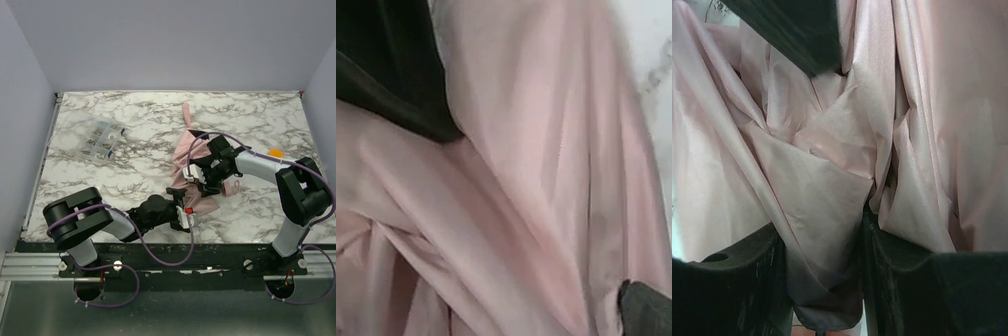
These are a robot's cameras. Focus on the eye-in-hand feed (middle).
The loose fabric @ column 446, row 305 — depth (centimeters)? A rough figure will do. 16 cm
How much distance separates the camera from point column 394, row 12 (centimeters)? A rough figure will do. 17 cm
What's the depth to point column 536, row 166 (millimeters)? 151 mm
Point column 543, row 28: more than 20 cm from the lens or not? no
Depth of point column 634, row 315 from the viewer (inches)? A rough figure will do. 5 in
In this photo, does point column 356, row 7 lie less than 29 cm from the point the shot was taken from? yes
